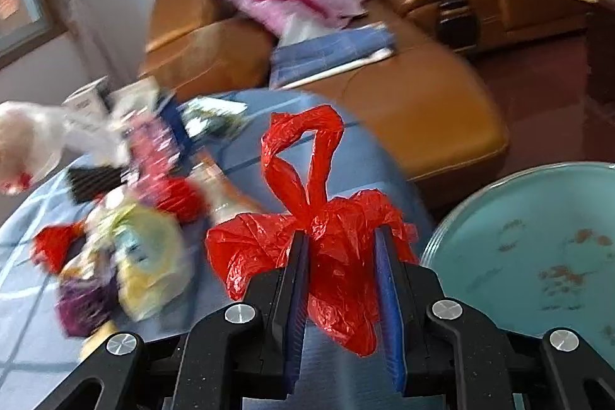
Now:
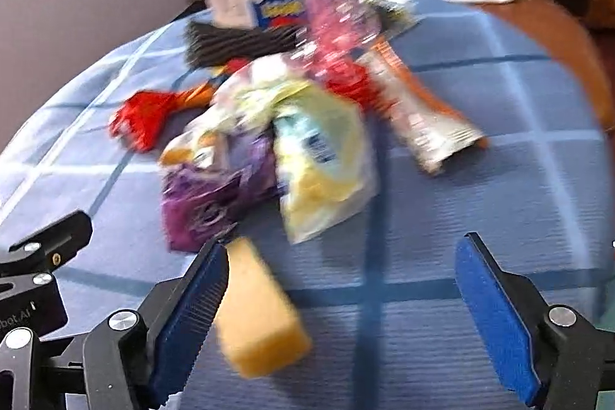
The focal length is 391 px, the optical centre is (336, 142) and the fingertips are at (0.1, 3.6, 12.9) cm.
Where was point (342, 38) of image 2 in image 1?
[159, 164]
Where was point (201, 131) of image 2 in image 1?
[88, 252]
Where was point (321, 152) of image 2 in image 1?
[138, 255]
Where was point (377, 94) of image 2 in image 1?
[202, 198]
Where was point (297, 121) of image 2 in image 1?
[125, 236]
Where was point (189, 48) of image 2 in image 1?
[70, 189]
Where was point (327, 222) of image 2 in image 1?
[157, 302]
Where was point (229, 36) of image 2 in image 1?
[93, 176]
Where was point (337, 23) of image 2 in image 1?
[155, 152]
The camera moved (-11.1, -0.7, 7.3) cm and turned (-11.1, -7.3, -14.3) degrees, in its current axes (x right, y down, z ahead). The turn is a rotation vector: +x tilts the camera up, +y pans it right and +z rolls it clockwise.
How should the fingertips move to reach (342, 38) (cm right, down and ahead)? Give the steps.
Same point in image 1: (159, 164)
Lens distortion: too large to triangulate
Estimated depth ≈ 25.8 cm
Right of the camera = (x - centre x) · depth / focal length = (342 - 336) · 25.8 / 391 = 0.4 cm
Down from the camera = (y - centre y) · depth / focal length = (38 - 142) · 25.8 / 391 = -6.9 cm
From the fingertips = (right, down, depth) - fingertips = (0.4, -6.9, 25.8) - (0.1, 3.6, 12.9) = (0.3, -10.5, 12.9) cm
Between the fingers? no
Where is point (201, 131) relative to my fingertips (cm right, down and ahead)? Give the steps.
Same point in image 1: (88, 252)
Lens distortion: too large to triangulate
Estimated depth ≈ 27.9 cm
Right of the camera ≈ -10.0 cm
Down from the camera ≈ -0.8 cm
From the fingertips = (right, down, depth) - fingertips = (-10.0, -0.8, 27.9) - (0.1, 3.6, 12.9) = (-10.1, -4.4, 15.0) cm
Between the fingers? no
